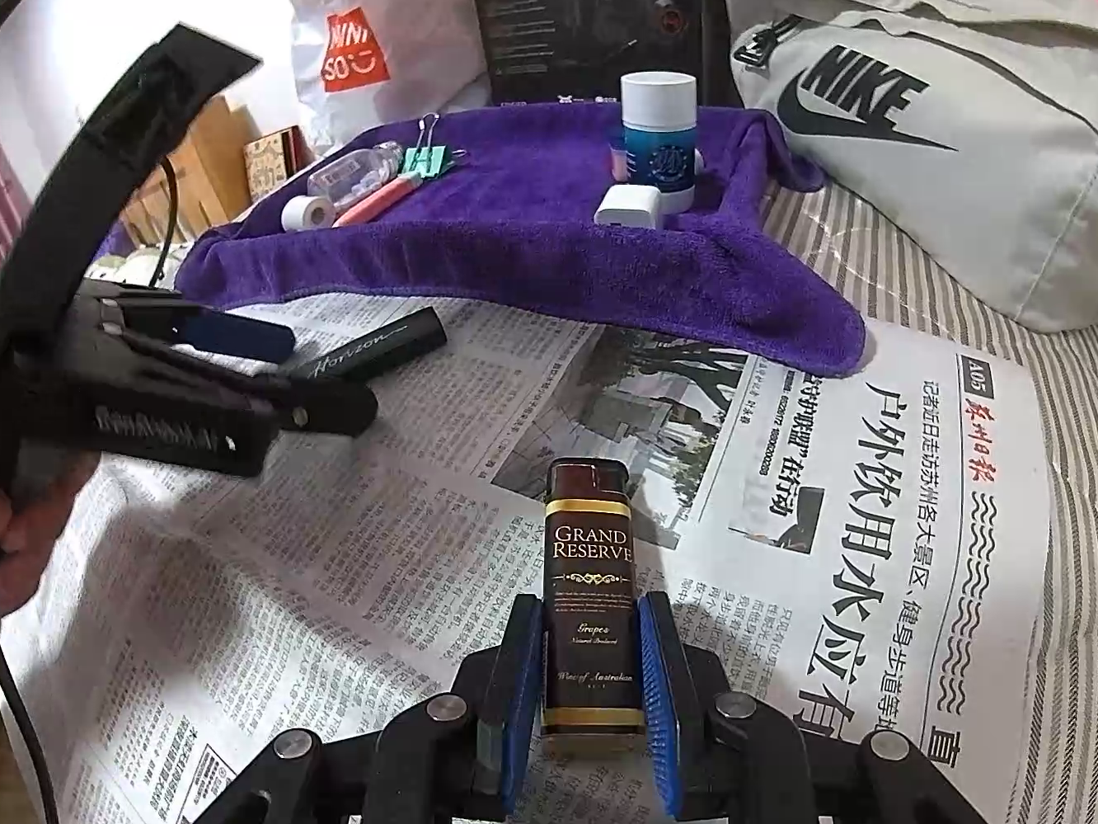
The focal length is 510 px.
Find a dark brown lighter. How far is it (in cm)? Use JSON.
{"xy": [592, 656], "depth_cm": 10.9}
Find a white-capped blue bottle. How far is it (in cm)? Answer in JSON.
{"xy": [656, 97], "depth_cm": 18.1}
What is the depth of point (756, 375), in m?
0.17
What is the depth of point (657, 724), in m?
0.08
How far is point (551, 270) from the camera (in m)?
0.18
